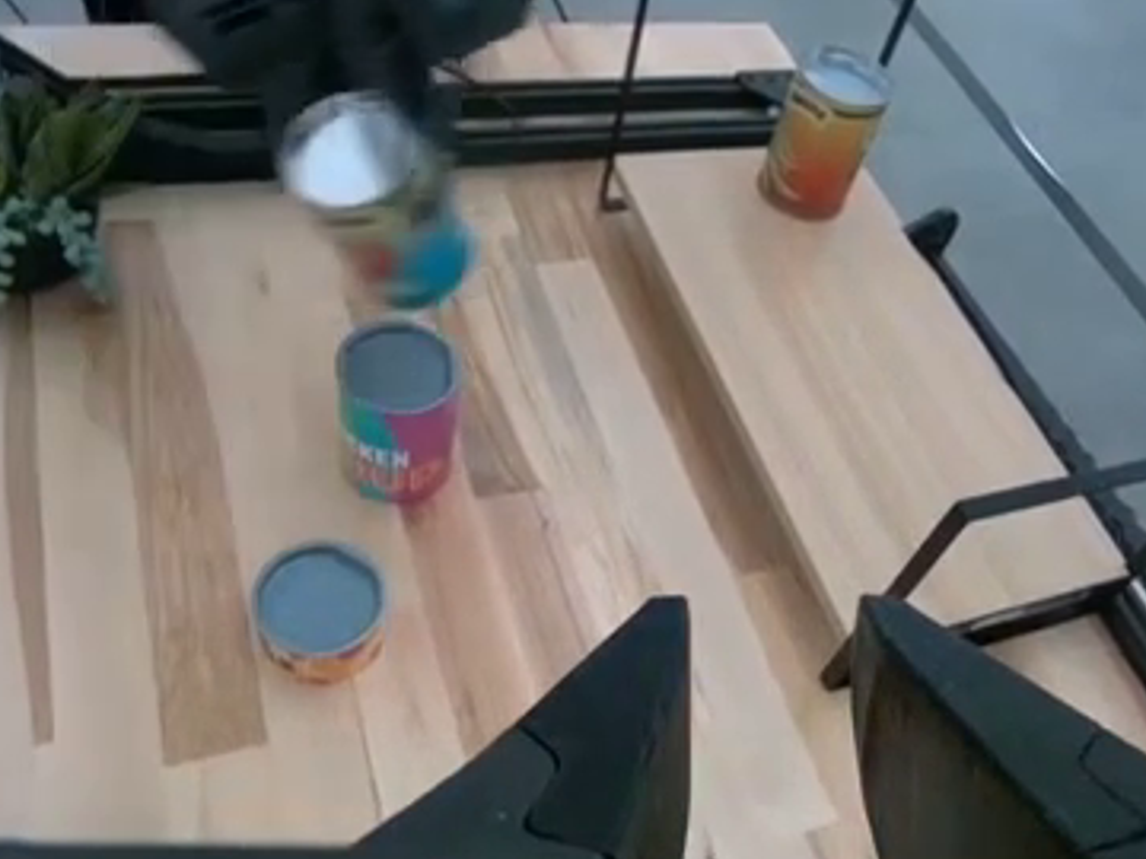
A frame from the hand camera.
Q1. the depth at the orange can at (838, 97) (millimetres)?
A1. 677

Q2. Longest visible extent of the orange can at (838, 97) (millimetres)?
A2. 116

Q3. Could you tell me whether the orange can at (838, 97) would fit into a gap 150mm wide? Answer yes or no.
A3. yes

Q4. Estimate the camera's range to the silver-topped can at (364, 173). Answer in millimetres.
A4. 471

